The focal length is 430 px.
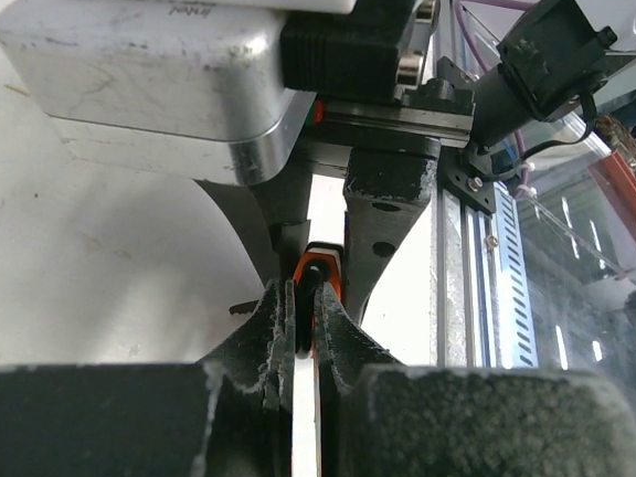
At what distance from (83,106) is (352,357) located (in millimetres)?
62

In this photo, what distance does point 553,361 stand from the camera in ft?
1.201

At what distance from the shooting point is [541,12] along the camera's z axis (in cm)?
33.7

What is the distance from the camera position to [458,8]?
1.938ft

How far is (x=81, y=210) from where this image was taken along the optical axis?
0.179 meters

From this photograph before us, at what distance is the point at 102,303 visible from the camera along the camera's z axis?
168mm

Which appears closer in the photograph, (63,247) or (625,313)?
(63,247)

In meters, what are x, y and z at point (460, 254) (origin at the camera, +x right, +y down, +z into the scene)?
(0.115, 0.013, 0.350)

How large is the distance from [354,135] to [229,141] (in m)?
0.054

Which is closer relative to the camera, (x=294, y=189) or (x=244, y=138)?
(x=244, y=138)

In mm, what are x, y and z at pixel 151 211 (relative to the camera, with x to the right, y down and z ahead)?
(-77, -13, 198)

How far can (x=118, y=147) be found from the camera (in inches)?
2.72

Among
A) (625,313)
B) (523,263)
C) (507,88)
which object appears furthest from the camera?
(625,313)

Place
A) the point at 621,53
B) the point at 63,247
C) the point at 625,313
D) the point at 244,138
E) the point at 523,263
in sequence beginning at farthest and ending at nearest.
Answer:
the point at 625,313 → the point at 523,263 → the point at 621,53 → the point at 63,247 → the point at 244,138

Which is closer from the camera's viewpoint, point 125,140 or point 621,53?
point 125,140

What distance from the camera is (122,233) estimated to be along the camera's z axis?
0.607 feet

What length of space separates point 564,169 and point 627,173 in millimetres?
206

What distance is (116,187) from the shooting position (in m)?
0.192

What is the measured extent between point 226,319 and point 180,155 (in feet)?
0.469

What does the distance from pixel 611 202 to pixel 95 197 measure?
0.743 meters

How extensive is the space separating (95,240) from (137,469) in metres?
0.163

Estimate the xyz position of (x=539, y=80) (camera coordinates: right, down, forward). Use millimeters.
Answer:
(179, -128, 352)

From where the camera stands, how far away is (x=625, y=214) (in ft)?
2.271
